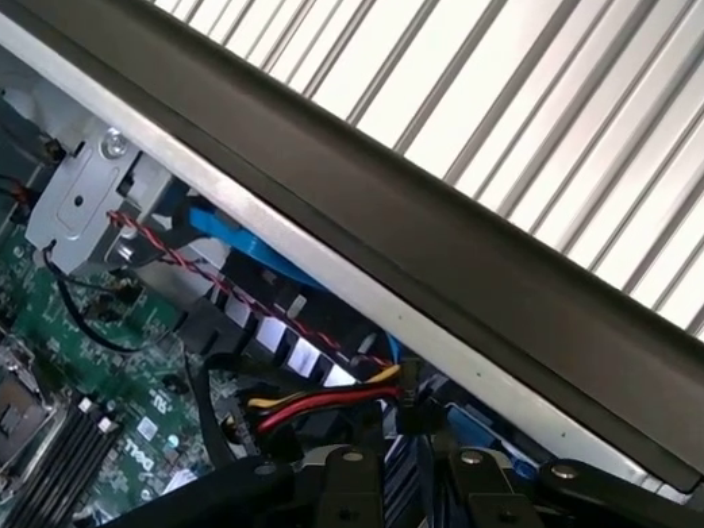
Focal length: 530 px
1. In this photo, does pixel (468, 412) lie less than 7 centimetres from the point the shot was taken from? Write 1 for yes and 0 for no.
0
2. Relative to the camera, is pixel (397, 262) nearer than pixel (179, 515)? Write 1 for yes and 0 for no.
0
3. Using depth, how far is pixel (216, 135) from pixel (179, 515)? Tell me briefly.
Close to 13.6 centimetres.
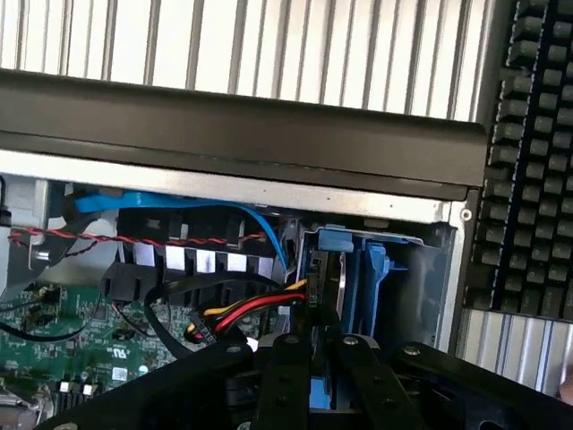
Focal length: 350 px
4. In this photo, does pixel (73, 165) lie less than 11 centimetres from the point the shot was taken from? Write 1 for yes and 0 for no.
0
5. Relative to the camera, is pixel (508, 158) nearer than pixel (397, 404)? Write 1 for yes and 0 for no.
0
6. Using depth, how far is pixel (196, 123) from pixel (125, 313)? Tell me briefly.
Close to 23.2 centimetres.
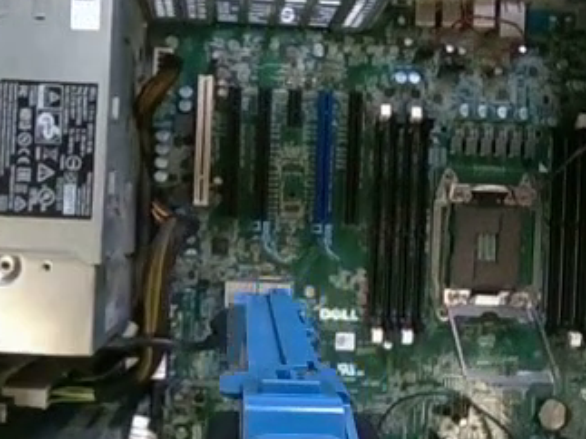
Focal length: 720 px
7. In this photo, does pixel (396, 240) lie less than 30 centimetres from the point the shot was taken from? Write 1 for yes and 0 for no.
0
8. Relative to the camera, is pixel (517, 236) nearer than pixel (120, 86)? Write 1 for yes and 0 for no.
0
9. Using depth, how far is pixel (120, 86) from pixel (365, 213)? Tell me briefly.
Close to 19.9 centimetres.
